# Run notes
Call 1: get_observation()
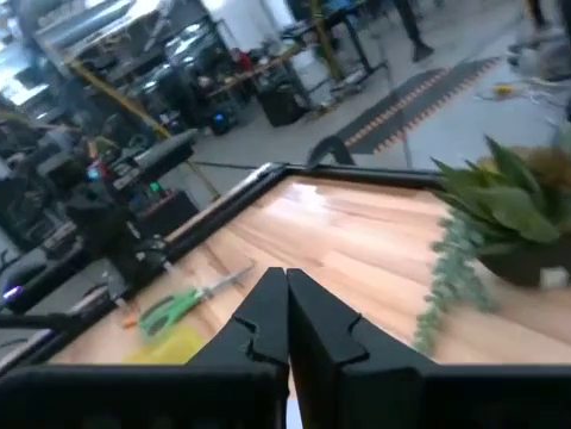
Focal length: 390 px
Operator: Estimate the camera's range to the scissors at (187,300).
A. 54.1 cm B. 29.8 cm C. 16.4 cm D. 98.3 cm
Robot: A.
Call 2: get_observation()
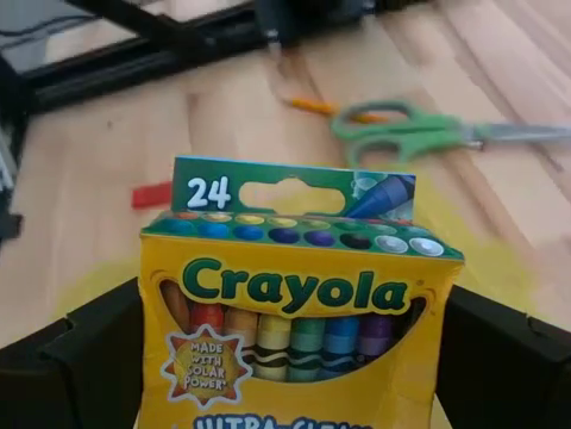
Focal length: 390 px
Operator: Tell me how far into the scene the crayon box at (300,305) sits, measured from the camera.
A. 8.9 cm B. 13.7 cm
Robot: A.
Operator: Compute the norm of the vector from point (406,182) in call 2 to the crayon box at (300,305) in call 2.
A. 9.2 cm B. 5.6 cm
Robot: B.
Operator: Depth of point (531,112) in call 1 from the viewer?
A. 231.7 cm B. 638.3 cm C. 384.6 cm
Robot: A.
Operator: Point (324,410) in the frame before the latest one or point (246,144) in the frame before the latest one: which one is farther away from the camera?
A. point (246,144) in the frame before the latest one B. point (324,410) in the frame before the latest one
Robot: A.
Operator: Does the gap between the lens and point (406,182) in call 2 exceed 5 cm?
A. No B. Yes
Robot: B.
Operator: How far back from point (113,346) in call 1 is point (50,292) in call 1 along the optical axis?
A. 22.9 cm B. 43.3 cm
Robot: B.
